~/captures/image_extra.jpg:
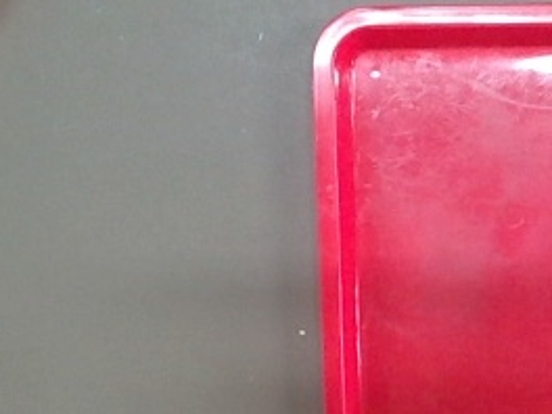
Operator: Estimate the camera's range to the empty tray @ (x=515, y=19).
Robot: 51.2 centimetres
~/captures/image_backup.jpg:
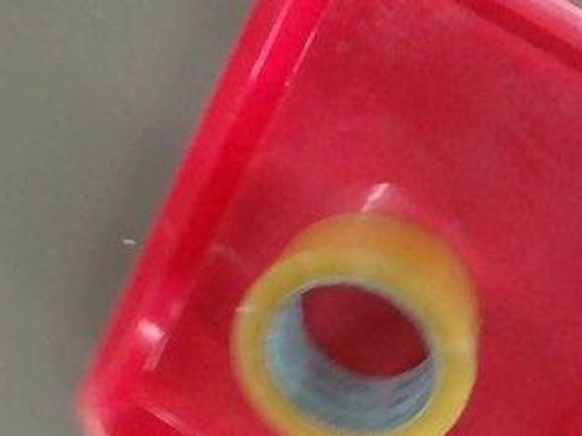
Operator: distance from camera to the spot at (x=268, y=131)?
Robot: 35.6 centimetres
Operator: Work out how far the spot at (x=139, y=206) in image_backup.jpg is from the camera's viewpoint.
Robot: 39.4 centimetres
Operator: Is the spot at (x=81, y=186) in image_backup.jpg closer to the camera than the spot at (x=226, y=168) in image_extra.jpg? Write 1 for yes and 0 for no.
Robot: 1
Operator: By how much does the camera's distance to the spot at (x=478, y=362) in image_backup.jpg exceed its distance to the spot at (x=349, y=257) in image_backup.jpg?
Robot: 5.4 centimetres
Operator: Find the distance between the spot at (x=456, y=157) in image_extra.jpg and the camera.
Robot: 54.5 centimetres
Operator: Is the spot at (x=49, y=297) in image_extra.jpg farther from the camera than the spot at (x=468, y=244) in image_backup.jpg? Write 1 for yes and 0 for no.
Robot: 1
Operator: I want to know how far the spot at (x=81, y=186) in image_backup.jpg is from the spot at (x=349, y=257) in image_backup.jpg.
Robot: 16.9 centimetres
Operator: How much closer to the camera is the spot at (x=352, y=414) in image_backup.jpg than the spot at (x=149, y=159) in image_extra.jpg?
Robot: 22.1 centimetres
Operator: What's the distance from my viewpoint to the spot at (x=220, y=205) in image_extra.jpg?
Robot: 57.4 centimetres
